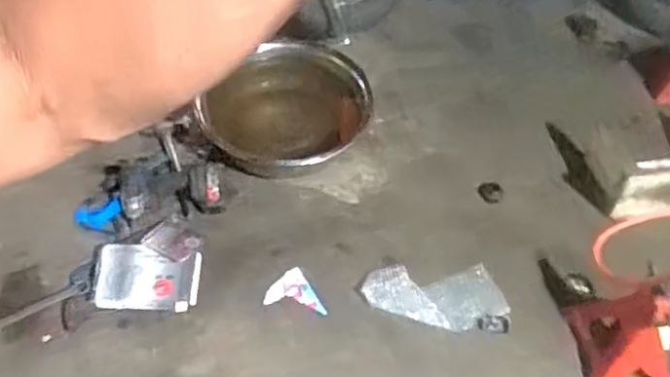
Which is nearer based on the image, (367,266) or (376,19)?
(367,266)

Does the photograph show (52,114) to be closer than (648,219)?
Yes

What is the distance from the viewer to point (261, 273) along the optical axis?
63.36 inches

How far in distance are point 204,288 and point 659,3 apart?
1.55 metres

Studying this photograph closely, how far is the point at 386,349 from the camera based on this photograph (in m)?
1.52

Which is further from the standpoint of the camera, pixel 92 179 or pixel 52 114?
pixel 92 179

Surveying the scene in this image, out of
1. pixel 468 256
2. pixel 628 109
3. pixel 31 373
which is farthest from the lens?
pixel 628 109

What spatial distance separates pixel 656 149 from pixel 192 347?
1449 mm

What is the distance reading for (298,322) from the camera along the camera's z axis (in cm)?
155.4

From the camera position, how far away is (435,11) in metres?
2.06

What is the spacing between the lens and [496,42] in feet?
6.83

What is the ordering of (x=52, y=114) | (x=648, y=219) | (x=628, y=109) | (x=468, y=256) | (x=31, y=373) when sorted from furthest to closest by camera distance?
(x=628, y=109), (x=468, y=256), (x=648, y=219), (x=31, y=373), (x=52, y=114)

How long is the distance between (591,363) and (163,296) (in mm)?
896

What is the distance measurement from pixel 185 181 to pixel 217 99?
0.27 m

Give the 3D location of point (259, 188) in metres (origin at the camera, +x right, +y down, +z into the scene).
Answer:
(-0.189, 0.000, 1.720)

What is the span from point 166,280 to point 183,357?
0.17m

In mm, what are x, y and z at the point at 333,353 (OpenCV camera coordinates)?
(-5, 352, 1507)

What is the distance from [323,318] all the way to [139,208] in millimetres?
522

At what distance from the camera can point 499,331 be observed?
150.6 cm

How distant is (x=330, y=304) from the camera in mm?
1579

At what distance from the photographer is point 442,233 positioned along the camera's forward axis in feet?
6.17

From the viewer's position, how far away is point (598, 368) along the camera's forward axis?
1.43 metres

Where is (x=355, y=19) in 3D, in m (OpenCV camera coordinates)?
(0.061, -0.498, 2.018)
